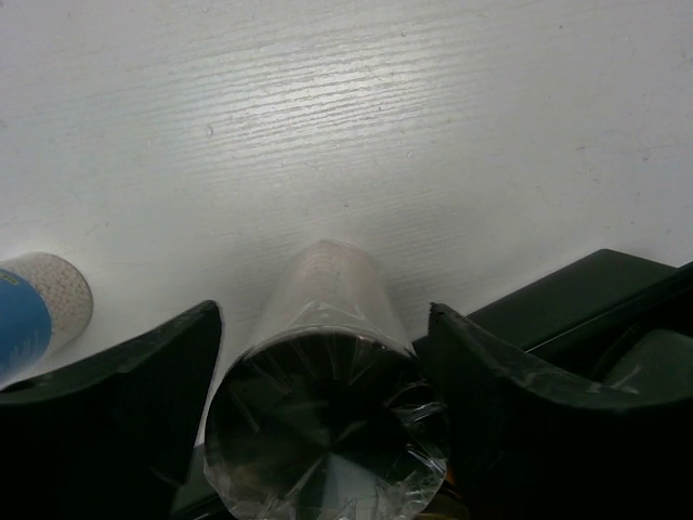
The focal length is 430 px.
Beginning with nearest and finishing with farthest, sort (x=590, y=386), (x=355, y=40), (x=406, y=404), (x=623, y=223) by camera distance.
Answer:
1. (x=590, y=386)
2. (x=406, y=404)
3. (x=355, y=40)
4. (x=623, y=223)

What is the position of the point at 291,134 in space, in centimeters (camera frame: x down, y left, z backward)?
(-7.4, 2.7, -24.4)

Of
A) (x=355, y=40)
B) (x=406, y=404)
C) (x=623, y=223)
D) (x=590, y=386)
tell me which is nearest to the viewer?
(x=590, y=386)

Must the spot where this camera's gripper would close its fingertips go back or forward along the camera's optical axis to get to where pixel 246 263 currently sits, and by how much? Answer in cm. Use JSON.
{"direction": "forward", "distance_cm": 11.0}

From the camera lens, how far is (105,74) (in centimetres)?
23.5

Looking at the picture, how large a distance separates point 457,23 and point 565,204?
122 millimetres

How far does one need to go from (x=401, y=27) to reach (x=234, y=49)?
9.3cm

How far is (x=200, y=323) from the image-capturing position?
127 mm

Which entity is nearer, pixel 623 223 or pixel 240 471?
pixel 240 471

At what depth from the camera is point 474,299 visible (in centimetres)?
26.7

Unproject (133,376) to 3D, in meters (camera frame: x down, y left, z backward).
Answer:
(0.023, 0.042, -0.087)

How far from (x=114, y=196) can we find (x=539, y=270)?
262mm

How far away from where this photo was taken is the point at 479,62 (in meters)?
0.24

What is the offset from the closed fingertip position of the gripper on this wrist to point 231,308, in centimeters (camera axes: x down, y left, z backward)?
(1.1, 6.2, -11.6)

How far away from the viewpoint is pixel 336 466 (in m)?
0.12

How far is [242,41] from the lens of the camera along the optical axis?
23.2 centimetres

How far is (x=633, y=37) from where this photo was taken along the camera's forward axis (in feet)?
0.77

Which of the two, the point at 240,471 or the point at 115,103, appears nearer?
the point at 240,471

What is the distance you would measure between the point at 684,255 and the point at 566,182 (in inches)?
3.61

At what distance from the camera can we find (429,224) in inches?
10.09

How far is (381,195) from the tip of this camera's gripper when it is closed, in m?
0.12

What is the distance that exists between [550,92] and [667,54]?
6.7 centimetres

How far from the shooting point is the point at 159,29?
230 millimetres

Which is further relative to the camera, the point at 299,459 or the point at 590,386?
the point at 299,459

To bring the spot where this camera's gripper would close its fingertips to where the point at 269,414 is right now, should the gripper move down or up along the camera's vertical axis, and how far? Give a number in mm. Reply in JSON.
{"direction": "down", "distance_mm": 23}

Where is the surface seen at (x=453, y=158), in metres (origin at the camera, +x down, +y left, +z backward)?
(-0.061, -0.067, -0.248)

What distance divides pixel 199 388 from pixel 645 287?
192 mm
